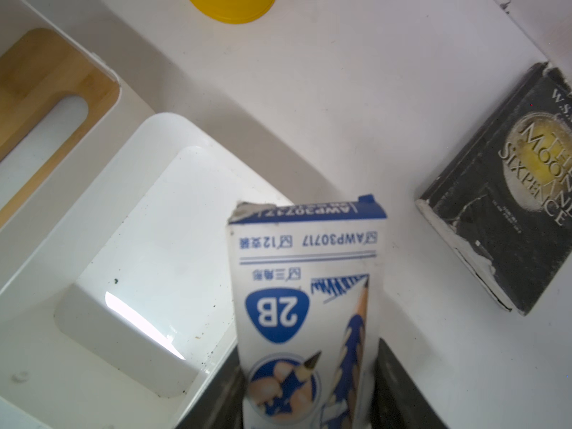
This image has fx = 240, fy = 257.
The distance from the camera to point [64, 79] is 21.0 centimeters.
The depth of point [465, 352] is 23.2 centimeters.
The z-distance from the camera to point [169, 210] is 21.8 centimeters.
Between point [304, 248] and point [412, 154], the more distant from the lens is point [412, 154].
